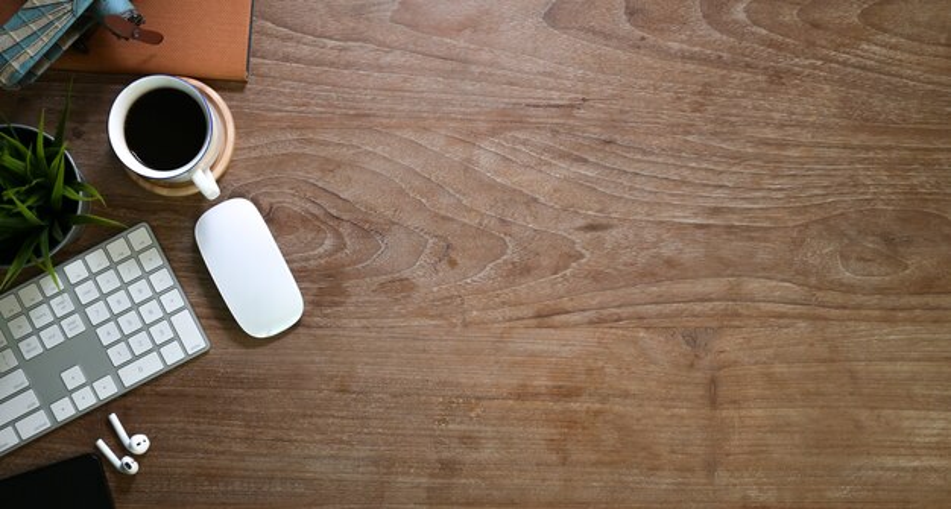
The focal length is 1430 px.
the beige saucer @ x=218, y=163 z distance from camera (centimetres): 113.5
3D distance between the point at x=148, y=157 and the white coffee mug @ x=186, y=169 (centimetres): 4.1
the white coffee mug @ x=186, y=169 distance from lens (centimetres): 108.7
